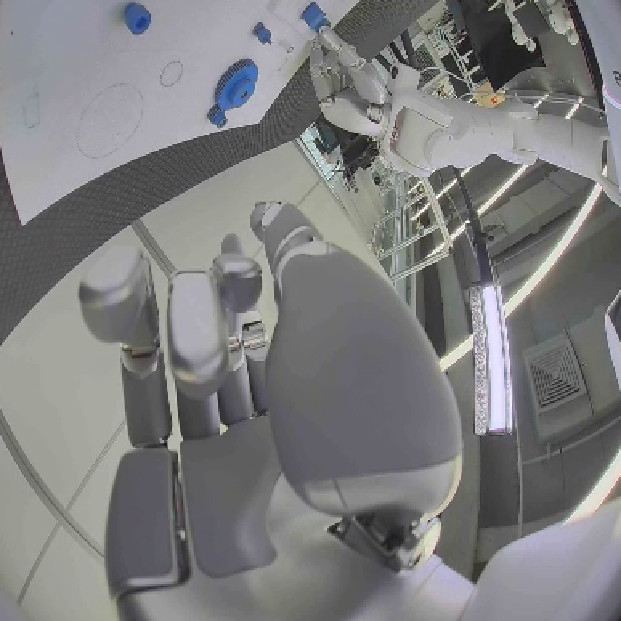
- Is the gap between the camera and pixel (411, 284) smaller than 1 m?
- No.
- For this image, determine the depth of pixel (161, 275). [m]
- 0.898 m.
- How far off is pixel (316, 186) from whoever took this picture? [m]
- 1.126 m.
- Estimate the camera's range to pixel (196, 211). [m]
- 0.931 m.
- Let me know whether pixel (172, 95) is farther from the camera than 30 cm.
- No.
